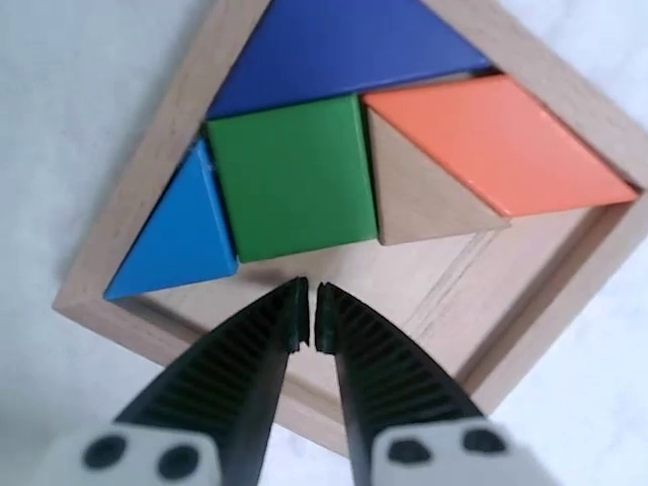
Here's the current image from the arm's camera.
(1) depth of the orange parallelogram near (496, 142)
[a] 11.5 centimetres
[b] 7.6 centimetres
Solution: [a] 11.5 centimetres
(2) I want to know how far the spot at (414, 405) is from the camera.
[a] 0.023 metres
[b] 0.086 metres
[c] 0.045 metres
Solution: [b] 0.086 metres
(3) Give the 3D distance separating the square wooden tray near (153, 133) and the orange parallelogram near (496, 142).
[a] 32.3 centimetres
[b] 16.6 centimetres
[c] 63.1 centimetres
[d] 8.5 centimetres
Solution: [d] 8.5 centimetres
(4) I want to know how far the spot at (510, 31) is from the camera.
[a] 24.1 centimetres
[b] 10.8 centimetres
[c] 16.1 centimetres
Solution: [b] 10.8 centimetres
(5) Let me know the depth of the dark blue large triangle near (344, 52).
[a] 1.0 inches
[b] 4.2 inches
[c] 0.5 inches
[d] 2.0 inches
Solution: [b] 4.2 inches
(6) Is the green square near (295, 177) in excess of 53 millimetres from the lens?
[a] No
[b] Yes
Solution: [b] Yes
